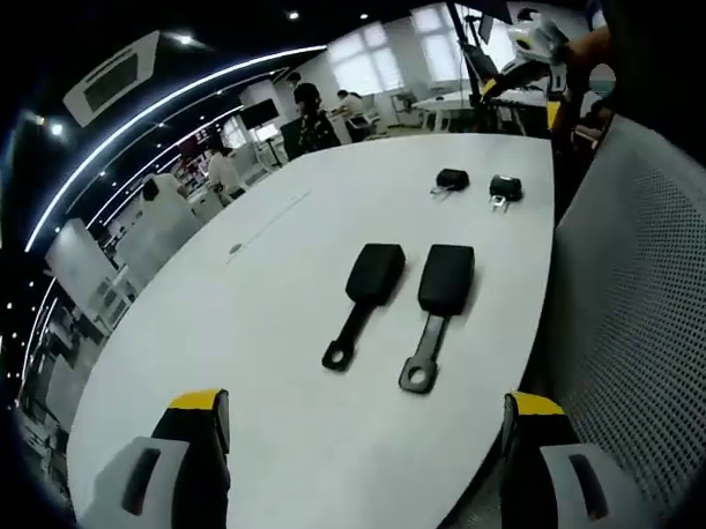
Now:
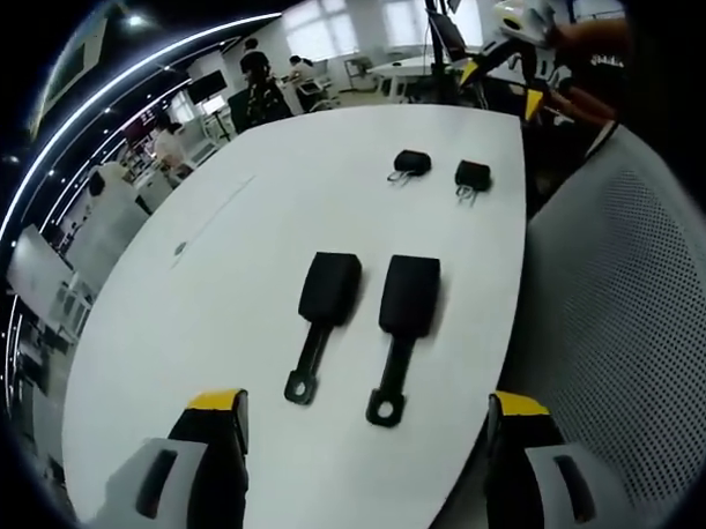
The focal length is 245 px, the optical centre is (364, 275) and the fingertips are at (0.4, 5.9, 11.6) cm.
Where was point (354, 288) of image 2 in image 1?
[397, 274]
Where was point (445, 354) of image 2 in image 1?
[477, 334]
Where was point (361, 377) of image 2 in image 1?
[397, 347]
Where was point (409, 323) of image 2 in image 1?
[445, 300]
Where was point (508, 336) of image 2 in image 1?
[537, 319]
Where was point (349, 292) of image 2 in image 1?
[392, 278]
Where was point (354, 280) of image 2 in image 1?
[397, 267]
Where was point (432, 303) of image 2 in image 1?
[466, 286]
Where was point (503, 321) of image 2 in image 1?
[531, 309]
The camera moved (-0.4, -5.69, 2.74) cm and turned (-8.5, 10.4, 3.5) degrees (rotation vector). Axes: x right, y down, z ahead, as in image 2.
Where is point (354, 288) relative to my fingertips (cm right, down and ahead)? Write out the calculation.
Match in image 1: (397, 274)
Lens distortion: small
Without the rotation = (397, 274) rotated by (8.5, -10.4, -3.5) degrees = (351, 237)
Shift in y = 237 - 288 = -51 px
Pixels from centre = 237 - 275 = -38 px
Depth = (focal length · move down - pixels from centre · move ahead) / shift = (245 · (-5.69) - (-38) · 2.74) / (-51) = (-1394.05 - (-104.12)) / (-51) = -1289.93 / (-51) = 25.3 cm
Right of the camera = (x - centre x) · depth / focal length = (354 - 364) · 25.3 / 245 = -1.0 cm
Down from the camera = (y - centre y) · depth / focal length = (288 - 275) · 25.3 / 245 = 1.3 cm
From the fingertips = (right, down, depth) - fingertips = (-1.0, 1.3, 25.3) - (0.4, 5.9, 11.6) = (-1.4, -4.6, 13.7) cm
Between the fingers? no
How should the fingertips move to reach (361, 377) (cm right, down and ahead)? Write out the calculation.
Match in image 1: (397, 347)
Lens distortion: small
Without the rotation = (397, 347) rotated by (8.5, -10.4, -3.5) degrees = (355, 308)
Shift in y = 308 - 377 = -69 px
Pixels from centre = 308 - 275 = 33 px
Depth = (focal length · move down - pixels from centre · move ahead) / shift = (245 · (-5.69) - 33 · 2.74) / (-69) = (-1394.05 - 90.42) / (-69) = -1484.47 / (-69) = 21.5 cm
Right of the camera ≈ -0.3 cm
Down from the camera ≈ 9.4 cm
From the fingertips = (right, down, depth) - fingertips = (-0.3, 9.4, 21.5) - (0.4, 5.9, 11.6) = (-0.7, 3.5, 9.9) cm
Between the fingers? no
